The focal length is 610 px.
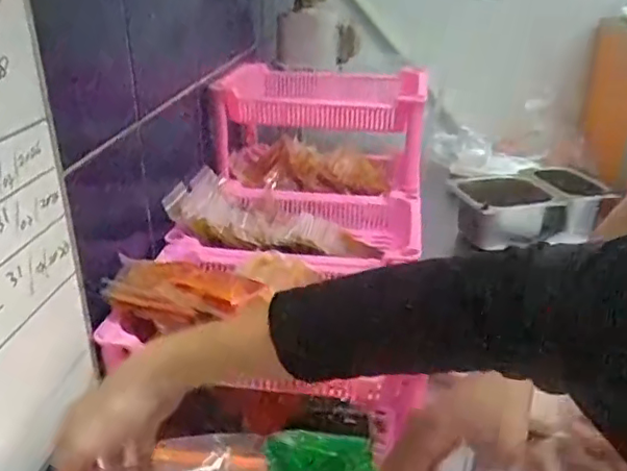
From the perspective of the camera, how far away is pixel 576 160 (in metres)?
1.470

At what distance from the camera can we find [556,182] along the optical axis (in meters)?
1.183

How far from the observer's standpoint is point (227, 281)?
612mm

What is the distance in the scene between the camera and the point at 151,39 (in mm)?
1348

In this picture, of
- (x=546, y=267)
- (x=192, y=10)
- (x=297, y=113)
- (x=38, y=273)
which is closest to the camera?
(x=546, y=267)

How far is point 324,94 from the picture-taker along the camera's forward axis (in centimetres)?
100.4

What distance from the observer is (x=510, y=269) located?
32.7cm

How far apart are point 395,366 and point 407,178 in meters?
0.672

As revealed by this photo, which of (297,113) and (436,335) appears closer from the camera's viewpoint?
(436,335)

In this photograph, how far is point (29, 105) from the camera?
0.430 metres

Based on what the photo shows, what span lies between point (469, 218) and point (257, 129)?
1.311 ft

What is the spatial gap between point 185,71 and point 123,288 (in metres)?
0.955

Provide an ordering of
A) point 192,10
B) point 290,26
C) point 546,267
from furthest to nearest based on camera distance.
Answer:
point 192,10, point 290,26, point 546,267

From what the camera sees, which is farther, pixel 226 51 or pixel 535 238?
pixel 226 51

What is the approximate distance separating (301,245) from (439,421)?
33.3 centimetres

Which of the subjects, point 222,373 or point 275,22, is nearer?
point 222,373

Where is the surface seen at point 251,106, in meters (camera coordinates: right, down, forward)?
(-0.087, -0.181, 0.861)

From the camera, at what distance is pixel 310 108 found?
2.734 ft

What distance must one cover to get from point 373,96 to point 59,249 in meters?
0.622

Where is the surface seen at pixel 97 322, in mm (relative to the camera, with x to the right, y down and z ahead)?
(-193, 78, 549)

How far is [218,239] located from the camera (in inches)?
28.51

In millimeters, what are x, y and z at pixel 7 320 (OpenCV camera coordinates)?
(-208, 58, 417)

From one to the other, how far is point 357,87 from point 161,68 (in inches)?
25.10
